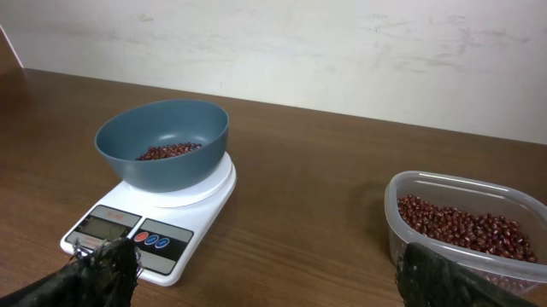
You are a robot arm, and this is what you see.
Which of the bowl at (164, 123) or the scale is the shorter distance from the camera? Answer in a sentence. The scale sits closer.
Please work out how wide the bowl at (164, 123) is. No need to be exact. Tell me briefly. Looks like 14 centimetres.
